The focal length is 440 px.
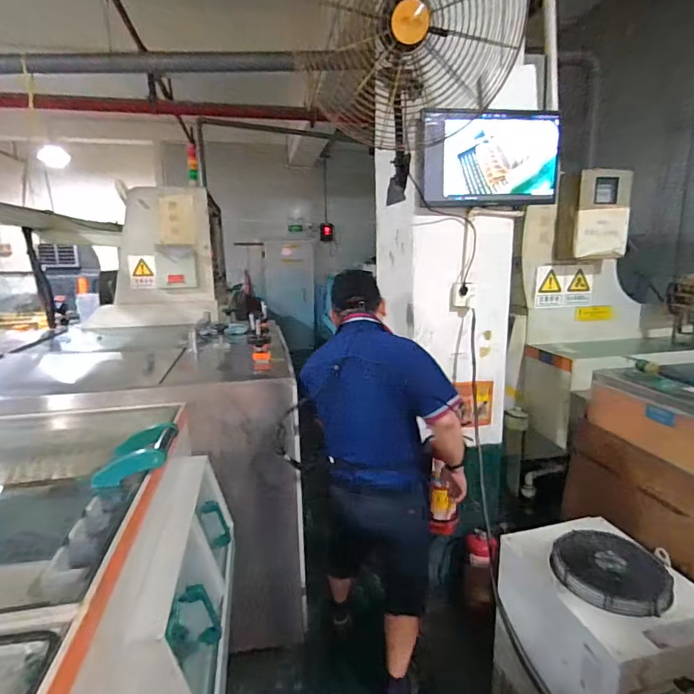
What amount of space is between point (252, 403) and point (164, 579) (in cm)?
75.2

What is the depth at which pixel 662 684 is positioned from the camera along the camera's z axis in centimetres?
106.7

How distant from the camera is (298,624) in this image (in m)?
1.860

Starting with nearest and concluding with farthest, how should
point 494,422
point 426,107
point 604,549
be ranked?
point 604,549 < point 426,107 < point 494,422

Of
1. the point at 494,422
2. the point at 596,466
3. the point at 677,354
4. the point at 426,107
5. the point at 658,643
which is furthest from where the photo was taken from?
the point at 677,354

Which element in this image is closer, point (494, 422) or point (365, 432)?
point (365, 432)

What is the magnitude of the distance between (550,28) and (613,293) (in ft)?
4.090

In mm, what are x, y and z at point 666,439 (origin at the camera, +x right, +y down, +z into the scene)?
(993, 289, 1382)

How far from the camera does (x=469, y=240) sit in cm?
176.1

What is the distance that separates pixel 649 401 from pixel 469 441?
616mm

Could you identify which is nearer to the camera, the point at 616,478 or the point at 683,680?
the point at 683,680

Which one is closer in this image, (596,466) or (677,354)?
(596,466)

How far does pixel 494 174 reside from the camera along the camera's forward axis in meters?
1.703

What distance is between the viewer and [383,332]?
1.492m

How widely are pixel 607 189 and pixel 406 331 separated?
3.647 ft

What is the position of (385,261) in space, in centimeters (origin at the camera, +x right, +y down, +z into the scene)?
(18.5, -41.0, 213.6)

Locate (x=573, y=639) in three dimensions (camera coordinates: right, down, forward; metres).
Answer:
(0.584, 0.756, 1.149)

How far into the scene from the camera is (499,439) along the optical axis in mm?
1968

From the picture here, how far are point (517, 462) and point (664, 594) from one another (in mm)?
1240

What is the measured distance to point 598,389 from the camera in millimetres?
1694

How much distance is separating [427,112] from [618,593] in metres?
1.575

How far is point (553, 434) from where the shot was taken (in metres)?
2.090

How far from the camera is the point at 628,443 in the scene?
1.571 m
